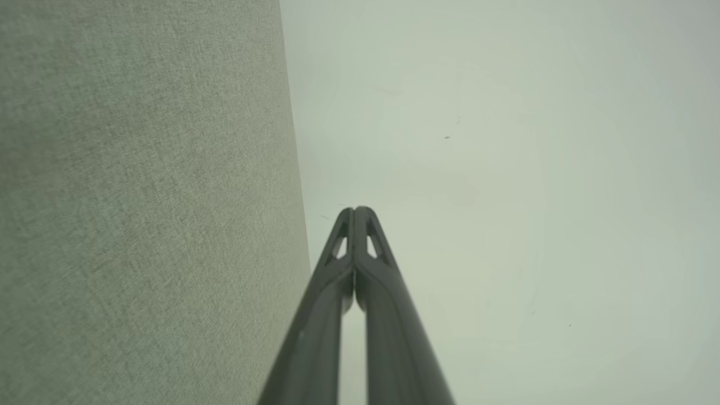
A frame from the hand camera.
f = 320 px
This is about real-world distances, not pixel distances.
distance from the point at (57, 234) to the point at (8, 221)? 0.019 m
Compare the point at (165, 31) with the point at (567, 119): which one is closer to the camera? the point at (165, 31)
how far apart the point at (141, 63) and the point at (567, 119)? 0.562 m
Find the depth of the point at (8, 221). 0.109 m
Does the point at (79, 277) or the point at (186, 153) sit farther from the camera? the point at (186, 153)
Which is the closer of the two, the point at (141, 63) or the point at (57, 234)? the point at (57, 234)
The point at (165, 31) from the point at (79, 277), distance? 0.151 m
